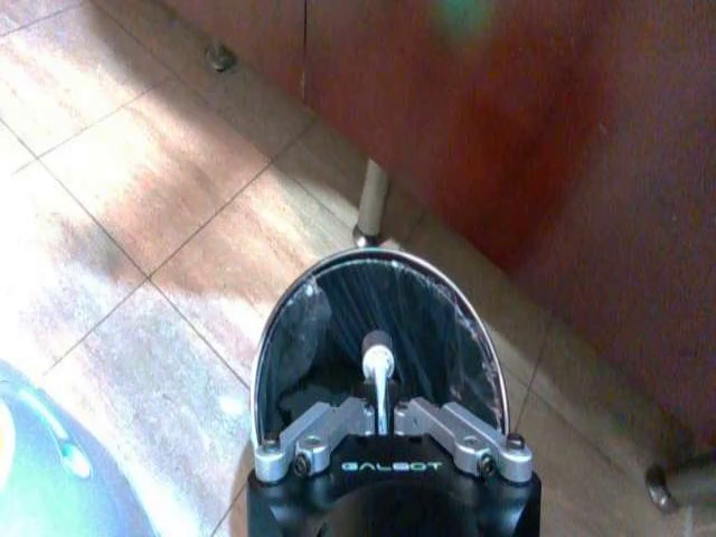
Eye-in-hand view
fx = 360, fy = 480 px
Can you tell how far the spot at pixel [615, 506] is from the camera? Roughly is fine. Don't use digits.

fifty-nine centimetres

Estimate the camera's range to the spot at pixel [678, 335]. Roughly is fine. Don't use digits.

forty centimetres

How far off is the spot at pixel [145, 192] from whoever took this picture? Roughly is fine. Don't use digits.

seventy-two centimetres

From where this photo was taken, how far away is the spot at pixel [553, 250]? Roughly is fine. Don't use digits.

forty-four centimetres

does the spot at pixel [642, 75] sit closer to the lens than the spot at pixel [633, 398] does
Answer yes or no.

yes

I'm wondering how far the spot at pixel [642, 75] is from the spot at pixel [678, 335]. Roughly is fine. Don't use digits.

twenty-three centimetres

